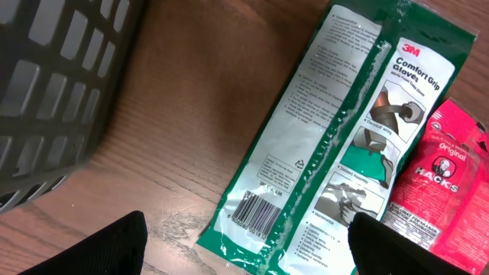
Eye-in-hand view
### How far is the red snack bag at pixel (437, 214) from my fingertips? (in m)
0.203

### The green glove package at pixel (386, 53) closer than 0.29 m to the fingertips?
Yes.

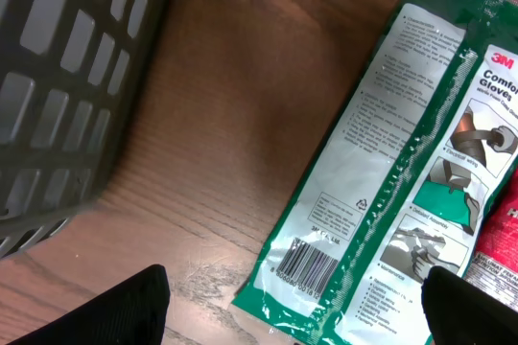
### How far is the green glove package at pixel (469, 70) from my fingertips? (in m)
0.213

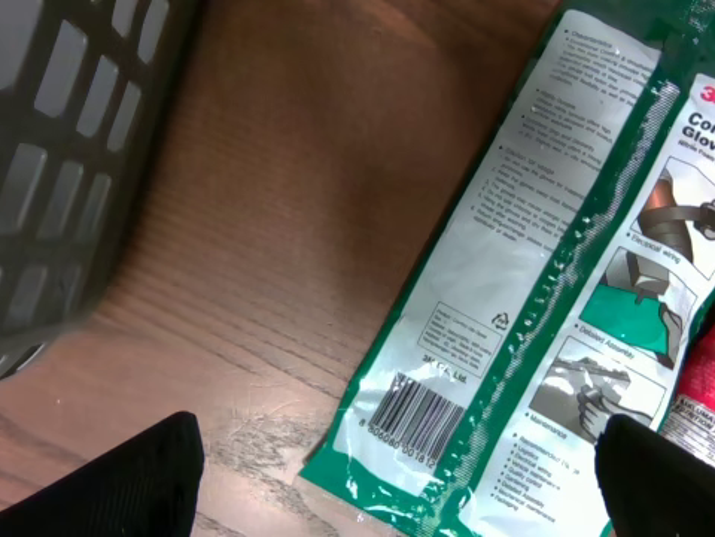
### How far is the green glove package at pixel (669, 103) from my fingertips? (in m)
0.216

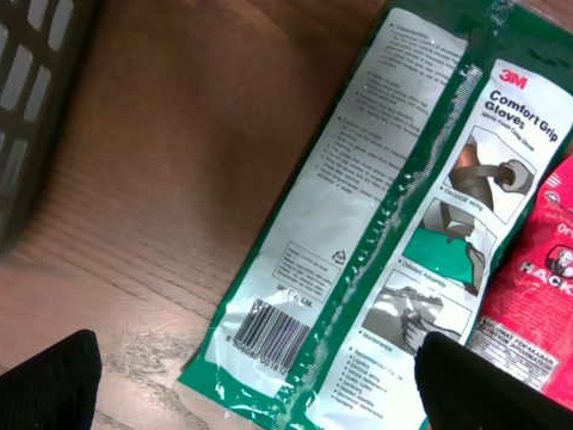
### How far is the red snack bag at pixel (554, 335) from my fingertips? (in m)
0.203

